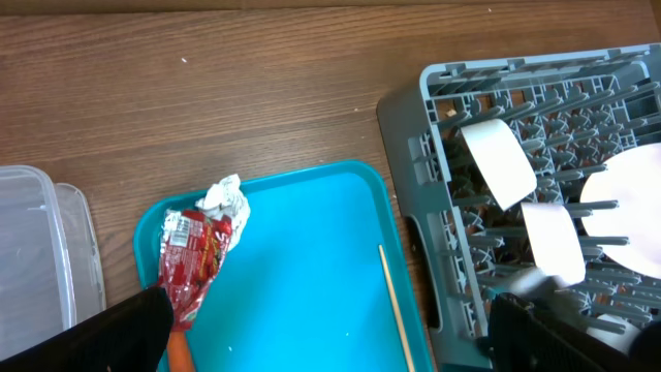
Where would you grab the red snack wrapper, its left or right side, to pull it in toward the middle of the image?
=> Right
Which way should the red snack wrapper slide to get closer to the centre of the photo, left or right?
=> Right
